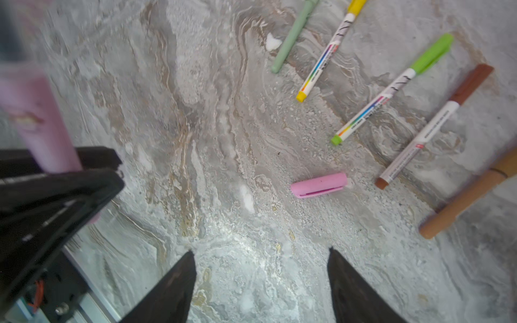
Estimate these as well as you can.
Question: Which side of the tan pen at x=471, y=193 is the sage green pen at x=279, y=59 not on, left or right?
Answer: right

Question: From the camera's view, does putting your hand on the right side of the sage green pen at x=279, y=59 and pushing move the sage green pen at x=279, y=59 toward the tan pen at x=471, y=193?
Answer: no

